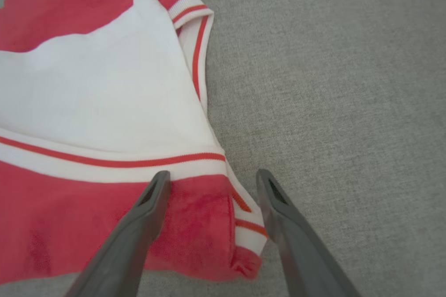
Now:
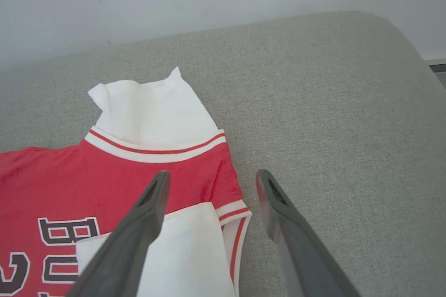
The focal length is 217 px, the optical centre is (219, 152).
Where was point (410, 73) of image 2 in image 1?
out of view
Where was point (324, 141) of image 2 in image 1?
[381, 52]
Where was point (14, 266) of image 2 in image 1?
out of view
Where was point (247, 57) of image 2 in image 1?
out of view
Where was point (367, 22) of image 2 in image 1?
out of view
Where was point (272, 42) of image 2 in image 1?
out of view
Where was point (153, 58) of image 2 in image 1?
out of view
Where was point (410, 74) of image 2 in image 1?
out of view
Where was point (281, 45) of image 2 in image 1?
out of view
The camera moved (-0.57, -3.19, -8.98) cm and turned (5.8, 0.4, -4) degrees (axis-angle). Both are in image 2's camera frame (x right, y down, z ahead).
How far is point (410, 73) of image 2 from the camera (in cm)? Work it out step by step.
Match in image 1: out of view, so can't triangulate
Estimated depth ≈ 28.1 cm
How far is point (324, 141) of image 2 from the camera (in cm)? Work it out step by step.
Match in image 1: (381, 52)
Lens distortion: too large to triangulate
Estimated depth ≈ 23.1 cm
